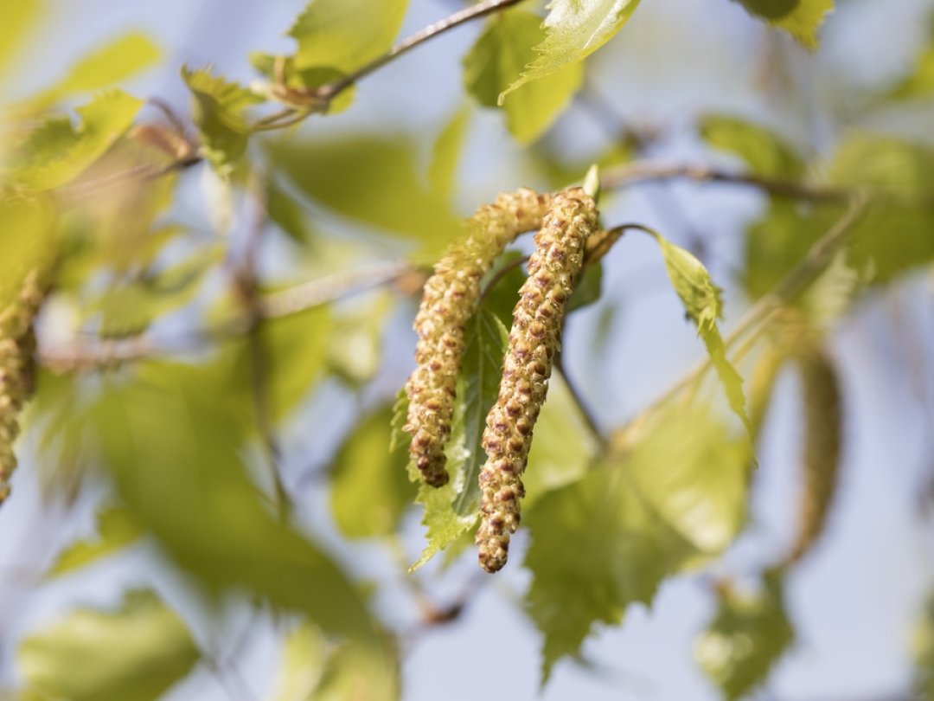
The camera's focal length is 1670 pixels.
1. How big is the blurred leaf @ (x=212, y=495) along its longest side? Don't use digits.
three centimetres
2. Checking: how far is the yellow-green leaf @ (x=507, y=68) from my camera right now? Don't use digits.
twenty-seven centimetres
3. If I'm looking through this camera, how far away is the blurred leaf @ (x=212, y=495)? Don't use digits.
sixteen centimetres
